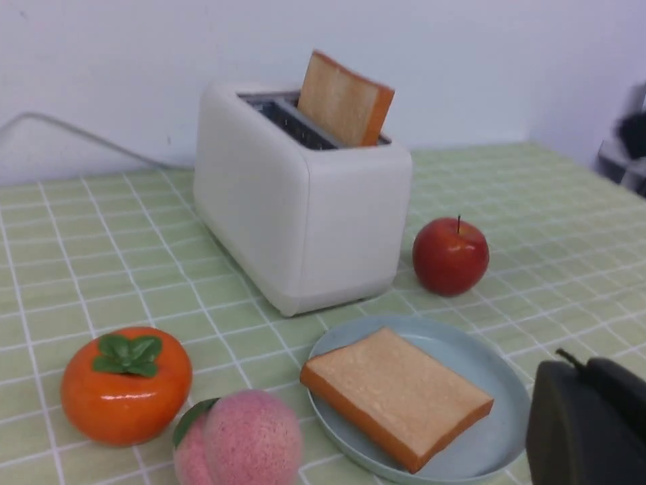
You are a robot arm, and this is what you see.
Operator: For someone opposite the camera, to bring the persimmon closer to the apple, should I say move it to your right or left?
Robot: left
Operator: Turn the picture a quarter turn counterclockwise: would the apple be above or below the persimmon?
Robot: above
